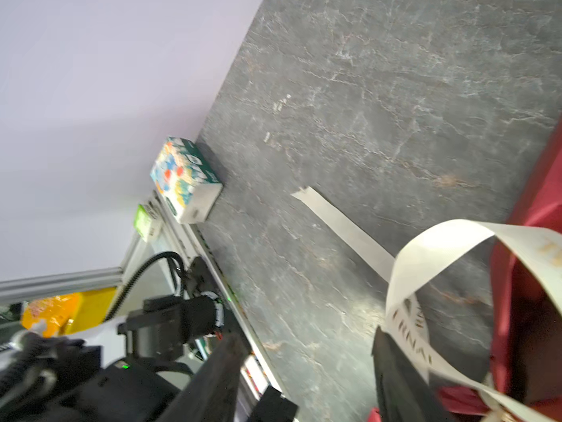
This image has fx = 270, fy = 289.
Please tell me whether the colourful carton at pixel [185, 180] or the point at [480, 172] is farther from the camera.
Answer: The farther one is the colourful carton at pixel [185, 180].
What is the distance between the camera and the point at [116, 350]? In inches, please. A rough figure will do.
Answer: It's 14 inches away.
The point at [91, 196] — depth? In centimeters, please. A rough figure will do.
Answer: That's 59 centimeters.
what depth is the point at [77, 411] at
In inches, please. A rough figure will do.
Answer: Around 7 inches.
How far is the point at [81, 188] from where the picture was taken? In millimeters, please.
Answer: That's 565 millimeters.
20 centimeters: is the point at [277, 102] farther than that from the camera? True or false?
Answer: true
